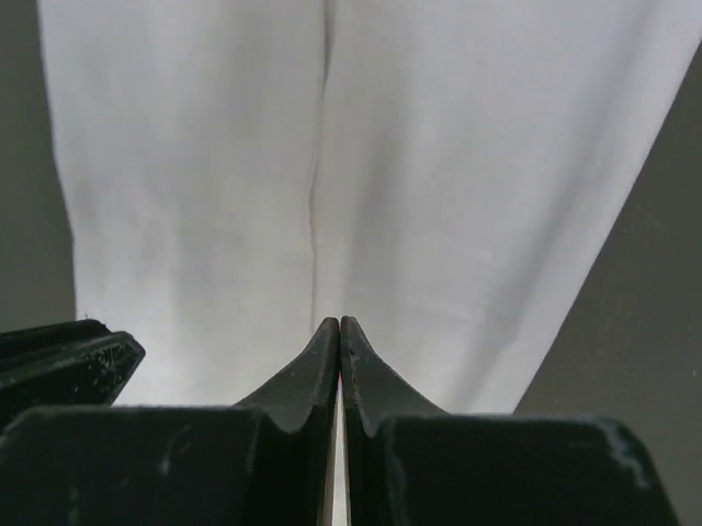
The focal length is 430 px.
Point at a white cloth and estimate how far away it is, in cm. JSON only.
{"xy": [415, 167], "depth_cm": 16.4}
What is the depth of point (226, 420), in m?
0.033
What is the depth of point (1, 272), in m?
0.221
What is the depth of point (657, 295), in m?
0.162
